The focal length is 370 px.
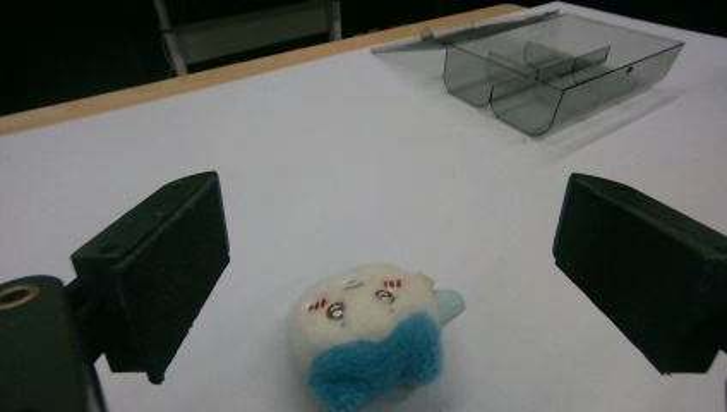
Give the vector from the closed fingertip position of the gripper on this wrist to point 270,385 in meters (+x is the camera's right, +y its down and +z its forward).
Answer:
(-0.050, 0.071, 0.047)

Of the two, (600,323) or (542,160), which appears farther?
(542,160)

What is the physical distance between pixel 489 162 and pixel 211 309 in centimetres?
21.6

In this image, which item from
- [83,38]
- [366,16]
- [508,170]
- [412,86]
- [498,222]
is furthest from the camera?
[366,16]

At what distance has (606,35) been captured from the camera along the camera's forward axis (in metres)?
0.386

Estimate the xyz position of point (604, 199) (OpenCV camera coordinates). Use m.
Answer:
(0.051, -0.001, 0.078)

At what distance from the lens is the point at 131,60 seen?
5.063 ft

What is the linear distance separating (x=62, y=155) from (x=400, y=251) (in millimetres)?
295

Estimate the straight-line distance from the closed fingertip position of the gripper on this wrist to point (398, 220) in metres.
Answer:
0.126

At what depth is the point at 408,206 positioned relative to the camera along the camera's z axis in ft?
0.811

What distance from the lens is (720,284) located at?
5.8 cm

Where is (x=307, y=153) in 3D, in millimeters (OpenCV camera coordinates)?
(-44, -42, 300)

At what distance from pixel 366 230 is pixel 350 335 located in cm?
10.2

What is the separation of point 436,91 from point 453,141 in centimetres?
9.4

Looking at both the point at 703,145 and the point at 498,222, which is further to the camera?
the point at 703,145

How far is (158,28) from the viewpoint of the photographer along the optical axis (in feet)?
5.039

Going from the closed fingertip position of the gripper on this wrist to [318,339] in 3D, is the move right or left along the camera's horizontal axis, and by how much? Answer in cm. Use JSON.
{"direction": "left", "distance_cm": 2.7}

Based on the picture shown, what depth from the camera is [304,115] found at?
350 millimetres

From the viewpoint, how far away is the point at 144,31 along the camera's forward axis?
1516 mm

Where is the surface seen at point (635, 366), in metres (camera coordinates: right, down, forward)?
(0.121, 0.071, 0.163)

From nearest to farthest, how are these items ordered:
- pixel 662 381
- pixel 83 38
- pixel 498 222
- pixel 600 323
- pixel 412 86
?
pixel 662 381, pixel 600 323, pixel 498 222, pixel 412 86, pixel 83 38

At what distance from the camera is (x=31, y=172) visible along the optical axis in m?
0.290

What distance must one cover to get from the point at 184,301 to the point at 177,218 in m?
0.016

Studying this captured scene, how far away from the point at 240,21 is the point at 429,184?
195.4 centimetres

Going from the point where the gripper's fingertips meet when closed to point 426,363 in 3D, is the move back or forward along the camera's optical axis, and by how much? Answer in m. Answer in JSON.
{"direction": "forward", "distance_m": 0.030}

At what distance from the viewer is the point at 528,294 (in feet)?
0.633

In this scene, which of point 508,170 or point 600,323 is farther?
point 508,170
